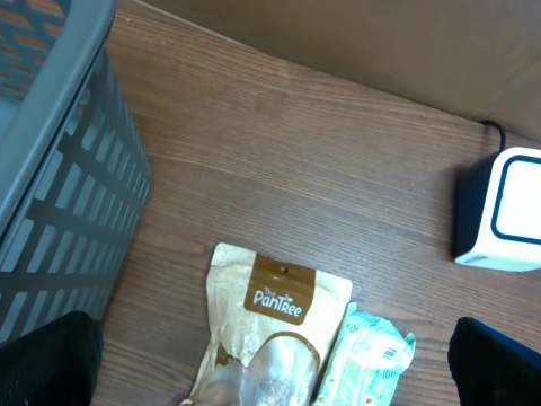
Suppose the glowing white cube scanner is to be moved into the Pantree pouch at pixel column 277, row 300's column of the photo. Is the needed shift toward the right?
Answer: no
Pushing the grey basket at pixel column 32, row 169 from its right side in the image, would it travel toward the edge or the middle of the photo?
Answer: the edge
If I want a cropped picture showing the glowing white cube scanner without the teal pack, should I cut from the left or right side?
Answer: left
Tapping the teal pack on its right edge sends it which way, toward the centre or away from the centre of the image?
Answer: toward the centre
